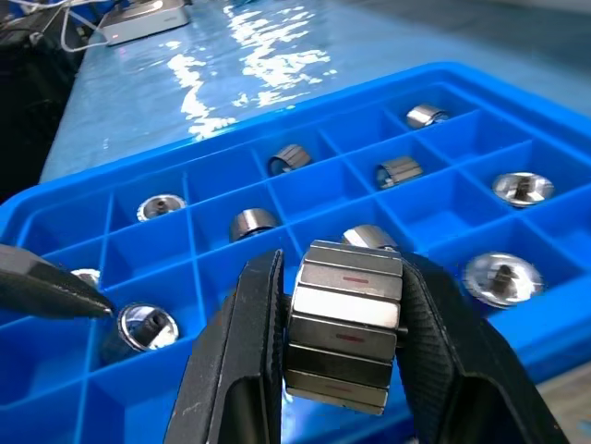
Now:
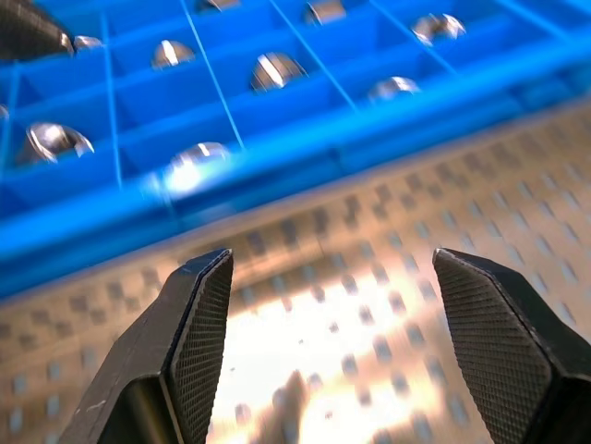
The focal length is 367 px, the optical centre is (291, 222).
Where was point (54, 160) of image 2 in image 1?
[149, 345]
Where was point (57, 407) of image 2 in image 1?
out of view
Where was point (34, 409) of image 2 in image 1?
out of view
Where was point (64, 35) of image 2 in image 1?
moved
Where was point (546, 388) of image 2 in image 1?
on the gripper
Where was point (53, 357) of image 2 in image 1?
out of view
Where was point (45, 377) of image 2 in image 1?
out of view
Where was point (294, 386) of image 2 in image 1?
out of view
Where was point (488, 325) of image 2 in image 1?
on the gripper
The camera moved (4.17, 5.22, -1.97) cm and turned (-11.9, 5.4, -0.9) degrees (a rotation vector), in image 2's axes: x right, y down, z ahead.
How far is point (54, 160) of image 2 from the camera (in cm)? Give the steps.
Match in image 1: (149, 345)
Lens distortion: small
Without the rotation = (149, 345) rotated by (11.9, -5.4, 0.9) degrees = (114, 265)
Parallax in y = 265 - 160 = 105 px
Pixels from centre = 265 - 222 = 43 px
Depth = (focal length * move down - pixels from centre * move ahead) / parallax = (367 * 5.22 - 43 * (-1.97)) / 105 = (1915.74 - (-84.71)) / 105 = 2000.45 / 105 = 19.1 cm
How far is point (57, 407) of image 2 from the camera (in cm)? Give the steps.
Match in image 1: out of view, so can't triangulate
Depth by eye ~ 15.1 cm
